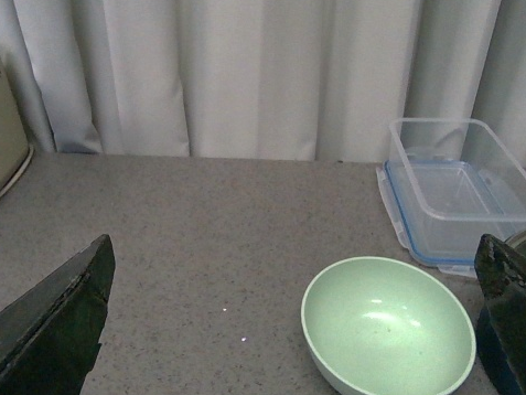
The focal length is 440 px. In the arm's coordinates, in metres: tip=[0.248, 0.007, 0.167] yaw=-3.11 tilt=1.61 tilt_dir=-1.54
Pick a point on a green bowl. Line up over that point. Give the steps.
Green bowl: pixel (388, 324)
Going straight down, the gripper lands: below the image
Offset right in the image ≈ 0.113 m
Offset up in the image ≈ 0.207 m
Image right, in the arm's axes = (cos(yaw), sin(yaw)) = (cos(-3.11), sin(-3.11)) = (-1.000, -0.032)
Image up, in the arm's axes = (-sin(yaw), cos(yaw)) = (0.032, -1.000)
Move = offset right * image right + offset up * image up = 0.113 * (-1.000, -0.032) + 0.207 * (0.032, -1.000) = (-0.106, -0.211) m
Target = tip + move = (0.248, 0.007) + (-0.106, -0.211) = (0.142, -0.204) m
Distance to move = sqrt((-0.106)^2 + (-0.211)^2) = 0.236 m
Lined up before the move (within 0.02 m)? 0.236 >= 0.02, so no
